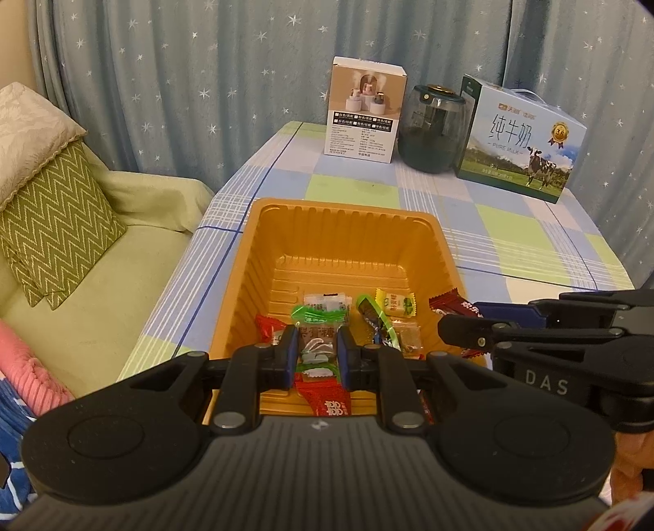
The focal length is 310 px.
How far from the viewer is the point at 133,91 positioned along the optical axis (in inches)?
28.40

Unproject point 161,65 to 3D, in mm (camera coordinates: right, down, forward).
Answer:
(-474, -580, 693)

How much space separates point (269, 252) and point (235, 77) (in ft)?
2.031

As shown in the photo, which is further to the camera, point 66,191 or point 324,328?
point 66,191

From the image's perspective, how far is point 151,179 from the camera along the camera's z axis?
0.811 meters

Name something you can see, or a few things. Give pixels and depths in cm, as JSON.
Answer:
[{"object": "milk box", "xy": [523, 143], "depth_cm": 47.0}, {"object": "orange tray", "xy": [433, 244], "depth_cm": 31.5}, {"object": "curtain", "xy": [204, 82], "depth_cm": 68.7}]

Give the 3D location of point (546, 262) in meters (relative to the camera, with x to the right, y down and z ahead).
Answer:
(0.364, 0.006, 0.391)

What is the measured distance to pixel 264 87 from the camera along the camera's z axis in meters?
0.704

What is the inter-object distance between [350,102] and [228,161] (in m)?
0.509

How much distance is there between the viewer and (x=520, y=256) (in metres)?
0.395

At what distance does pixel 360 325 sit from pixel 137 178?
86.7 cm

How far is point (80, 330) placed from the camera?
0.588 metres

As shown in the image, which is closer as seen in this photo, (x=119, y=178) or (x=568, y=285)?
(x=568, y=285)

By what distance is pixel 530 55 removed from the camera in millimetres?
488

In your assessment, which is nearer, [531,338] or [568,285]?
[531,338]

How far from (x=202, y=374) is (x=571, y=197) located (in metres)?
0.869

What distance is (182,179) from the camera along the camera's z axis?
0.805 m

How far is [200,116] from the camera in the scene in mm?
766
